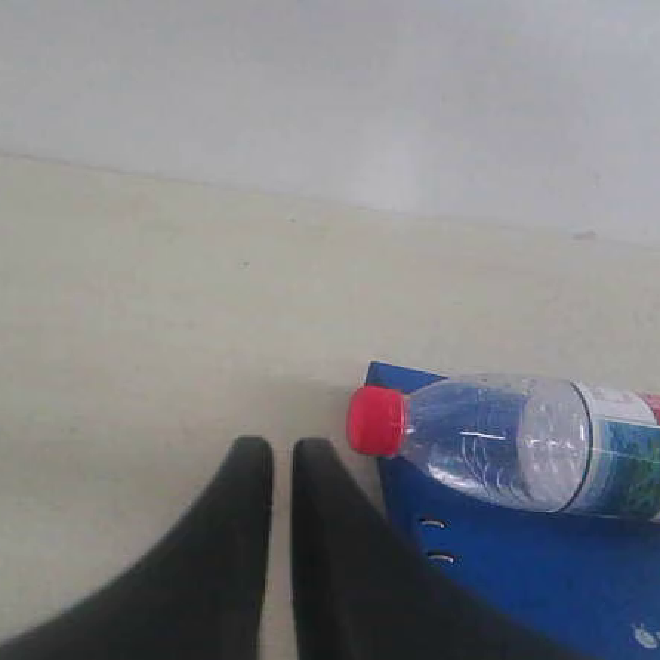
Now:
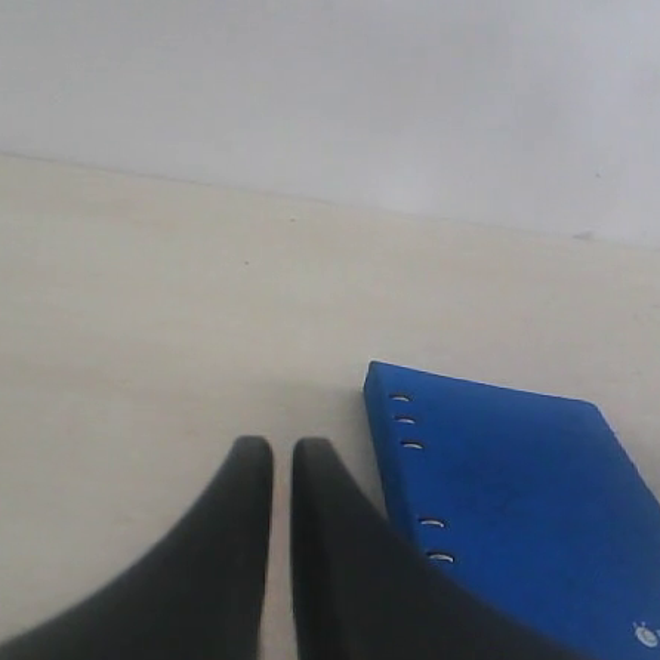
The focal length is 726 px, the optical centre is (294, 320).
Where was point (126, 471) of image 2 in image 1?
[126, 471]
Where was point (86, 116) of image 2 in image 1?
[87, 117]
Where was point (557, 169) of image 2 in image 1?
[558, 169]
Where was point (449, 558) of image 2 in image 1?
[449, 559]
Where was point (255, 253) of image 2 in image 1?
[256, 254]
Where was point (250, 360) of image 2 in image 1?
[251, 360]
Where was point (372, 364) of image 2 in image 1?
[372, 365]
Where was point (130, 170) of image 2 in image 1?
[132, 172]
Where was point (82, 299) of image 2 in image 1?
[82, 300]
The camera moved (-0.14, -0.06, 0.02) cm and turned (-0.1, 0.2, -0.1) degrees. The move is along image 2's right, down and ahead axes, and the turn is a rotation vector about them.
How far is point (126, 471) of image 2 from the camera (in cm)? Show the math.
In image 1: (126, 471)
Lens distortion: small
Without the rotation = (126, 471) rotated by (0.1, -0.2, 0.1) degrees = (123, 470)
Disparity in x = 123 - 126 = -3 px, too small to triangulate
Depth by eye ≈ 37.0 cm
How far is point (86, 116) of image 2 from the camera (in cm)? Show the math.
In image 1: (87, 117)
Lens distortion: small
Without the rotation = (87, 117) rotated by (0.1, -0.2, 0.1) degrees = (85, 115)
Disparity in x = 85 - 86 = -1 px, too small to triangulate
Depth by eye ≈ 63.8 cm
